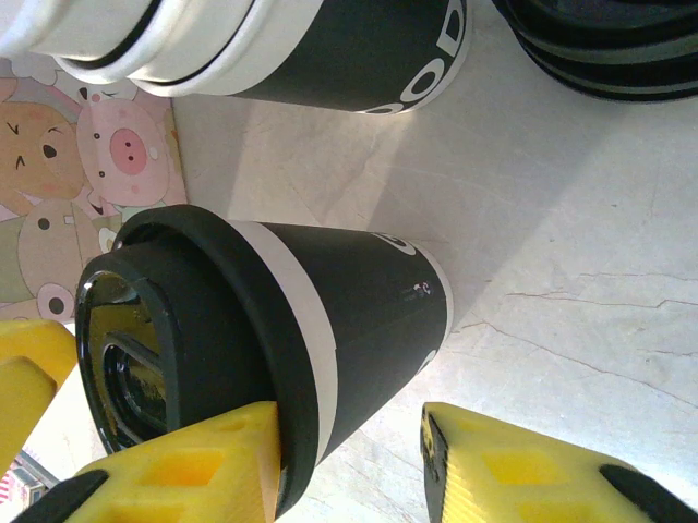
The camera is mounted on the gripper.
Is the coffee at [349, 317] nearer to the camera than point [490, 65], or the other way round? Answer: the coffee at [349, 317]
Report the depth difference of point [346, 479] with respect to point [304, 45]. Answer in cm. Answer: ~13.0 cm
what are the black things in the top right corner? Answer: a stack of black cup lids
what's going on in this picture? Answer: yellow gripper fingers are near a black and white paper cup with a black lid, with stacked cups, more black lids and a cartoon animal print around it.
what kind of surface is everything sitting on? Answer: a pale, marble-look surface with thin veins
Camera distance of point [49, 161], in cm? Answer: ~22.0 cm
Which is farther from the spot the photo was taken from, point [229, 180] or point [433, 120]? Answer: point [229, 180]
